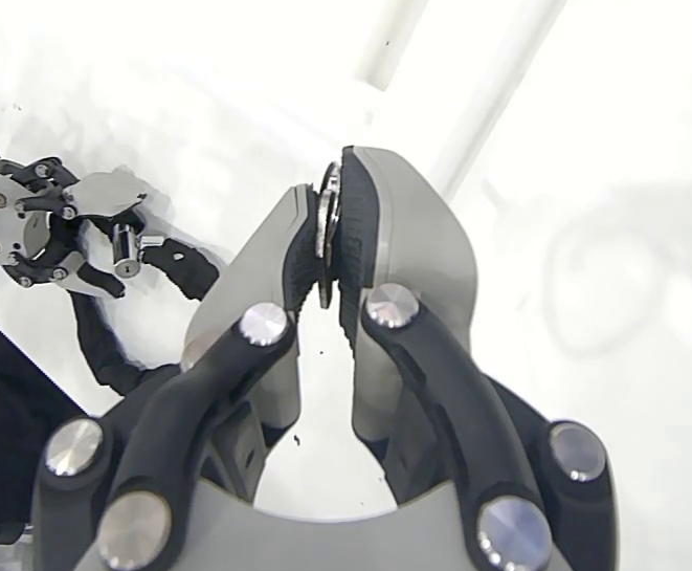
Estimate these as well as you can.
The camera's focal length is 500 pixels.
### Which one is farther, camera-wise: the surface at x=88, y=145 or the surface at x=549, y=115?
surface at x=88, y=145

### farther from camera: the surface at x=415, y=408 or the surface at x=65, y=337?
surface at x=65, y=337

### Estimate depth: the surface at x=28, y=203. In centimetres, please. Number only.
34.4

